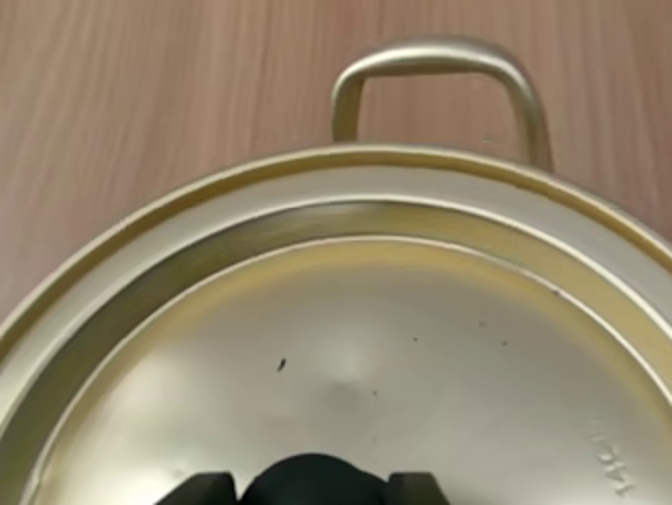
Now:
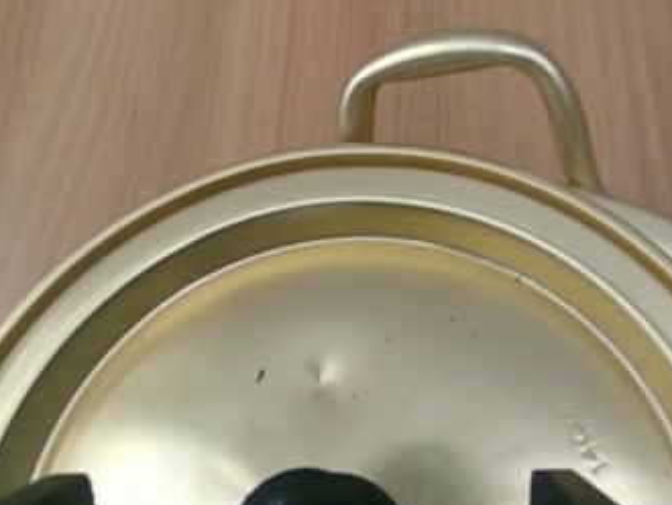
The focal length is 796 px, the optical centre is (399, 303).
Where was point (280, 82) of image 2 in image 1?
[257, 68]
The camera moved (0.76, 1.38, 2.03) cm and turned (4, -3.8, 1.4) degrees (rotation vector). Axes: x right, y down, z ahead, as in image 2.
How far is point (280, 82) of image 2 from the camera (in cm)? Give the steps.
In image 1: (257, 68)
Lens distortion: small
Without the rotation = (257, 68) rotated by (-4, 3.8, -1.4) degrees = (308, 132)
Disparity in y = 132 − 82 = 50 px
Pixels from centre = 132 − 303 = -171 px
Depth = (focal length × move down − pixels from centre × move ahead) / disparity = (796 × 1.38 − (-171) × 2.03) / 50 = (1098.48 − (-347.13)) / 50 = 1445.61 / 50 = 28.9 cm
